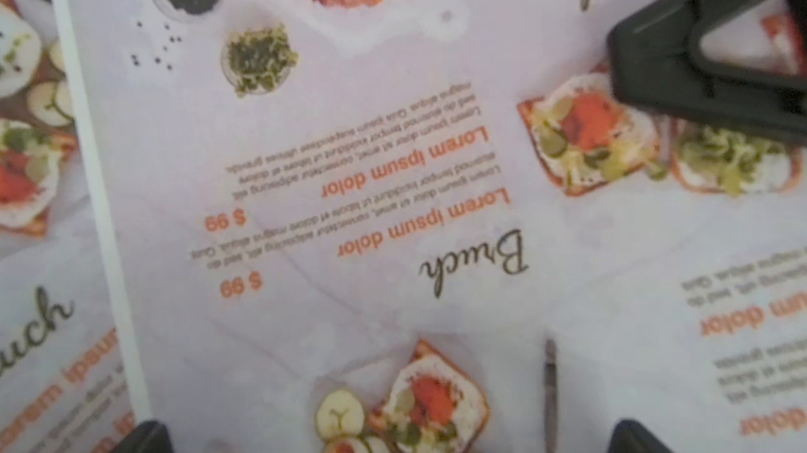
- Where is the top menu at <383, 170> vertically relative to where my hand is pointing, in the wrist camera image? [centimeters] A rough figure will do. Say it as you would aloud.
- Three centimetres up.
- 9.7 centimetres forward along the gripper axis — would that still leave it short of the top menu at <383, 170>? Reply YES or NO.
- NO.
